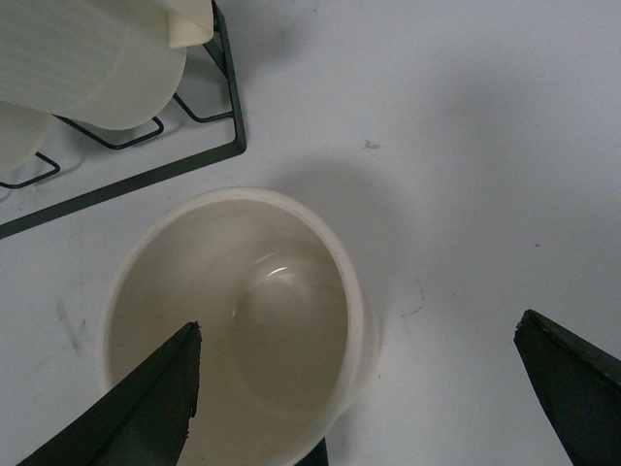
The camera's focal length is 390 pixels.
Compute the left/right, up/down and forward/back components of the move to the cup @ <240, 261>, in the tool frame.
Left by 1.8 inches; down by 1.9 inches; forward by 3.9 inches.
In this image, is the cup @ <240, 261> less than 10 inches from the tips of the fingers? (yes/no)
Yes.
